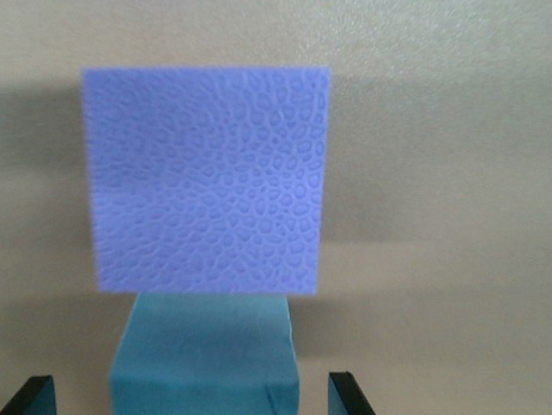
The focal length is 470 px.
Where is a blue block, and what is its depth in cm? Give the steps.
Position in the image: (205, 386)
Opposite edges: (113, 397), (297, 397)
Span in pixels = 297 - 113 = 184 px
Real span: about 4.9 cm
Depth = focal length * real span / span in pixels = 470 * 4.9 / 184 = 12.5 cm
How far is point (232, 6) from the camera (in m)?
0.16
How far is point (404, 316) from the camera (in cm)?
19.5
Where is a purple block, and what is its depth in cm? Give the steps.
Position in the image: (205, 156)
Opposite edges: (91, 181), (322, 181)
Span in pixels = 322 - 91 = 231 px
Real span: about 5.8 cm
Depth = focal length * real span / span in pixels = 470 * 5.8 / 231 = 11.8 cm
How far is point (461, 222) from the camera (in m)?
0.18
